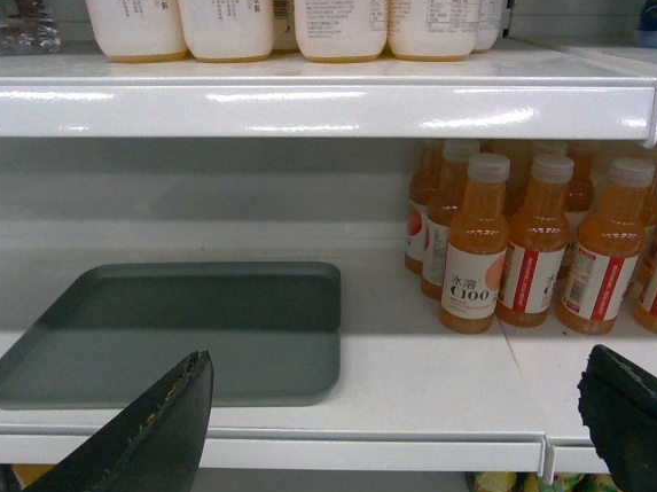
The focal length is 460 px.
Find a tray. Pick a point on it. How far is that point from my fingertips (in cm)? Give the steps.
Where the fingertips would meet: pixel (391, 363), depth ≈ 10.1 cm
Tray: pixel (280, 311), depth ≈ 55.7 cm
Ahead = object depth − fingertip depth = 55.7 − 10.1 = 45.6 cm
Right of the fingertips ≈ -9.4 cm
Down from the fingertips ≈ 3.9 cm
Straight-line distance = √(ahead² + right² + down²) = √(45.6² + (-9.4)² + 3.9²) = 46.7 cm
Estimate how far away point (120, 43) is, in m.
0.325
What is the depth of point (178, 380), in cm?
8.5
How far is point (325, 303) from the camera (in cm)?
57.1
